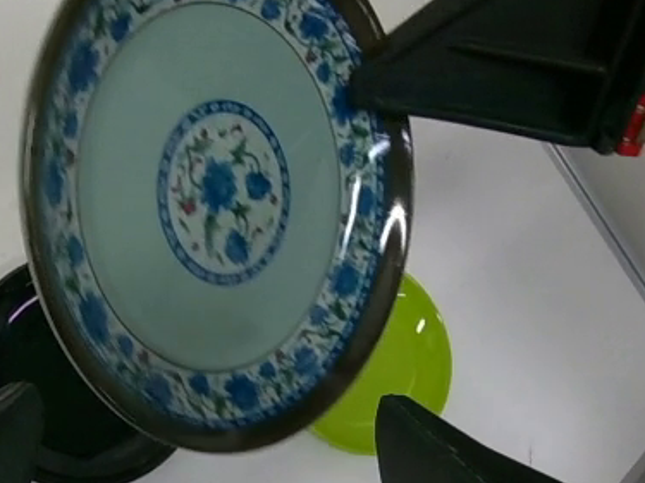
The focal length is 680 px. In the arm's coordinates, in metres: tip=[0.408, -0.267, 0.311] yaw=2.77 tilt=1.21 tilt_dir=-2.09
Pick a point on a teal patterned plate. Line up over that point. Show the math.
Teal patterned plate: pixel (219, 210)
Spot straight below the gripper: (157, 427)
Offset right in the picture ≈ 0.014 m
Offset up in the picture ≈ 0.063 m
Picture right, in the arm's axes = (cos(yaw), sin(yaw)) = (cos(2.77), sin(2.77)) = (-0.932, 0.363)
Picture up, in the arm's axes = (-sin(yaw), cos(yaw)) = (-0.363, -0.932)
Move = offset right * picture right + offset up * picture up = 0.014 * (-0.932, 0.363) + 0.063 * (-0.363, -0.932) = (-0.036, -0.054) m
New position = tip + move = (0.408, -0.267) + (-0.036, -0.054) = (0.372, -0.321) m
Length of the move = sqrt((-0.036)^2 + (-0.054)^2) = 0.065 m
Already lined up (within 0.02 m)? 0.065 >= 0.02, so no
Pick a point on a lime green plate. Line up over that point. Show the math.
Lime green plate: pixel (410, 365)
Spot straight below the gripper: (157, 427)
Offset right in the picture ≈ 0.263 m
Offset up in the picture ≈ 0.099 m
Picture right, in the arm's axes = (cos(yaw), sin(yaw)) = (cos(2.77), sin(2.77)) = (-0.932, 0.363)
Picture up, in the arm's axes = (-sin(yaw), cos(yaw)) = (-0.363, -0.932)
Move = offset right * picture right + offset up * picture up = 0.263 * (-0.932, 0.363) + 0.099 * (-0.363, -0.932) = (-0.281, 0.003) m
New position = tip + move = (0.408, -0.267) + (-0.281, 0.003) = (0.127, -0.264) m
Length of the move = sqrt((-0.281)^2 + 0.003^2) = 0.281 m
Already lined up (within 0.02 m)? 0.281 >= 0.02, so no
